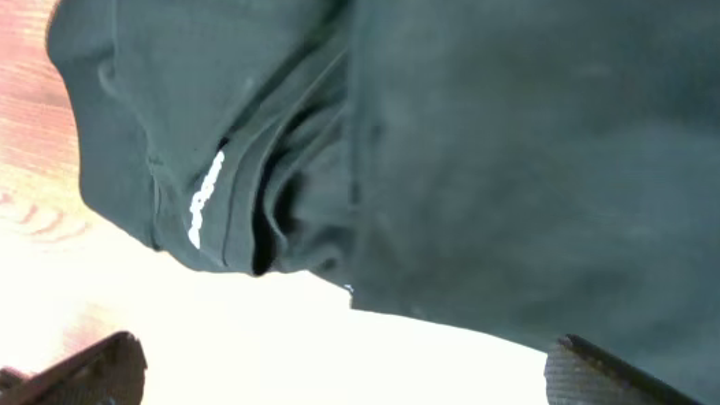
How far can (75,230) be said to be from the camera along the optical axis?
32.5 cm

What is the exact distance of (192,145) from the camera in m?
0.188

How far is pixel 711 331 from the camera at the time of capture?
0.164m

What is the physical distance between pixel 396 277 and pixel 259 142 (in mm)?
79

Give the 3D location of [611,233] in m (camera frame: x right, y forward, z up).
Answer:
(0.090, 0.162, -0.011)

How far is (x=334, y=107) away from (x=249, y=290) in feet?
0.482

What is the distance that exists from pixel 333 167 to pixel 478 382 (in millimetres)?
136

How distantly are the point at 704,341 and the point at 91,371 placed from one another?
0.196 meters

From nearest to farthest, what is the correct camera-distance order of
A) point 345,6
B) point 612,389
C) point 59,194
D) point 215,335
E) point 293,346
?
1. point 612,389
2. point 345,6
3. point 293,346
4. point 215,335
5. point 59,194

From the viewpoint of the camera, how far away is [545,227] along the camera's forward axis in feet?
0.550

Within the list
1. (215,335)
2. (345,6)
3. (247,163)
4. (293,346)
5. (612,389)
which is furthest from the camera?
(215,335)

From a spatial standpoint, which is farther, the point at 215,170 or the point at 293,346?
the point at 293,346

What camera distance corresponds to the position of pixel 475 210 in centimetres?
17.0

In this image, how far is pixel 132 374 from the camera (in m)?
0.088

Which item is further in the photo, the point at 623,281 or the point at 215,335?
the point at 215,335

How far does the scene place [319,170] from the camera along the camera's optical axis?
0.185m

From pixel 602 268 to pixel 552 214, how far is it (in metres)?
0.029

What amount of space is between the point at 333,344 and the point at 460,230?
0.123 meters

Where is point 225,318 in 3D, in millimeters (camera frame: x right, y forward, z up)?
(-88, 288, -76)

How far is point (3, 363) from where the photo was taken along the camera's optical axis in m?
0.433

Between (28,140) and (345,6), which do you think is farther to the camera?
(28,140)

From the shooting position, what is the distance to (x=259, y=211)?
0.195m

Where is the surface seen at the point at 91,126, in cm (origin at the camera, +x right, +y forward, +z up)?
(-17.0, 27.3, 4.8)
